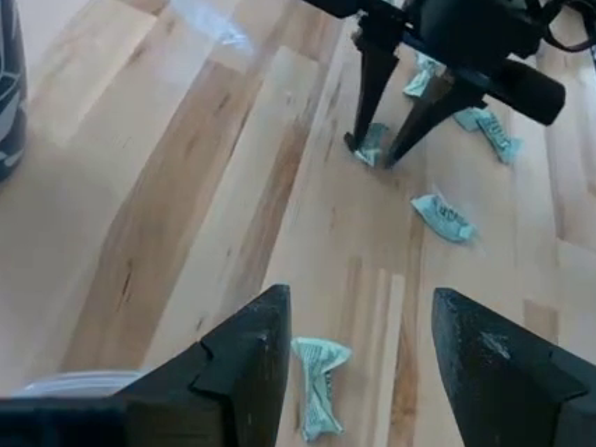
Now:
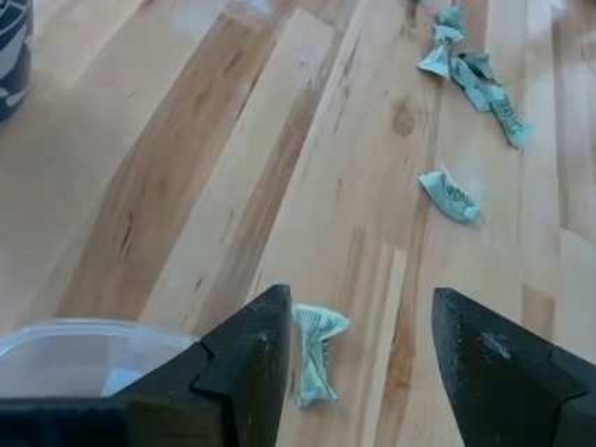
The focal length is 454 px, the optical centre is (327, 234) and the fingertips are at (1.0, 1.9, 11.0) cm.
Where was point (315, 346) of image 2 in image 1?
[318, 379]
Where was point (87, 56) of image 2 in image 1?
[80, 111]
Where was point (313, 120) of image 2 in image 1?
[303, 154]
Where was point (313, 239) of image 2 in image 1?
[310, 271]
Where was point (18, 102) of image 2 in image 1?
[16, 162]
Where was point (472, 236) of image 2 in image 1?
[469, 255]
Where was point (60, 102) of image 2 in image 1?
[56, 157]
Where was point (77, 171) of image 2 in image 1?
[75, 223]
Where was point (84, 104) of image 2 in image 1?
[79, 157]
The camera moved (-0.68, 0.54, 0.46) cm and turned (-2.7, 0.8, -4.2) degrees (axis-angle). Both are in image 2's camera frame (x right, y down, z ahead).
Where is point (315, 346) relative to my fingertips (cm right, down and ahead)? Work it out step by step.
Same point in image 1: (318, 379)
Lens distortion: small
Corrected for the turn = (318, 379) rotated by (2.7, -0.8, 4.2) degrees = (302, 355)
Disparity in x = 302 − 315 = -13 px
Pixels from centre = 302 − 327 = -25 px
Depth = (focal length × move right − pixels from centre × move ahead) / disparity = (454 × (-0.68) − (-25) × 0.46) / (-13) = (-308.72 − (-11.5)) / (-13) = -297.22 / (-13) = 22.9 cm
Right of the camera = (x − centre x) × depth / focal length = (315 − 327) × 22.9 / 454 = -0.6 cm
Down from the camera = (y − centre y) × depth / focal length = (346 − 234) × 22.9 / 454 = 5.6 cm
Offset = (right, down, depth) − fingertips = (-0.6, 5.6, 22.9) − (1.0, 1.9, 11.0) = (-1.6, 3.7, 11.9) cm
Between the fingers? no
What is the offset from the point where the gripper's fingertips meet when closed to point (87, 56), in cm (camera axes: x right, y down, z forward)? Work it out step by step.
Same point in image 1: (80, 111)
Lens distortion: small
Corrected for the turn = (80, 111) rotated by (2.7, -0.8, 4.2) degrees = (79, 68)
Disparity in y = 68 − 56 = 12 px
Pixels from centre = 68 − 234 = -166 px
Depth = (focal length × move down − pixels from centre × move ahead) / disparity = (454 × 0.54 − (-166) × 0.46) / 12 = (245.16 − (-76.36)) / 12 = 321.52 / 12 = 26.8 cm
Right of the camera ≈ -14.3 cm
Down from the camera ≈ -10.6 cm
Offset = (right, down, depth) − fingertips = (-14.3, -10.6, 26.8) − (1.0, 1.9, 11.0) = (-15.3, -12.5, 15.8) cm
Between the fingers? no
